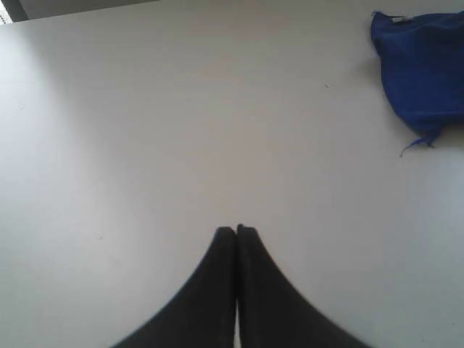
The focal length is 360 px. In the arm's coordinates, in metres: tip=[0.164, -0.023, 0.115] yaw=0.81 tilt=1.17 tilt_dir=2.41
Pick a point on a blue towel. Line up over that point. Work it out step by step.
Blue towel: at (424, 69)
Going straight down, the gripper lands: below the picture
Gap right in the picture ≈ 0.187 m
Gap up in the picture ≈ 0.259 m
Picture right, in the arm's axes = (cos(yaw), sin(yaw)) = (cos(0.81), sin(0.81)) = (0.689, 0.724)
Picture up, in the arm's axes = (-sin(yaw), cos(yaw)) = (-0.724, 0.689)
Move = gap right × picture right + gap up × picture up = 0.187 × (0.689, 0.724) + 0.259 × (-0.724, 0.689) = (-0.059, 0.314) m
New position = tip + move = (0.164, -0.023) + (-0.059, 0.314) = (0.105, 0.291) m
Length of the move = √((-0.059)² + 0.314²) = 0.319 m
Lined up before the move (within 0.02 m)? 0.319 ≥ 0.02, so no
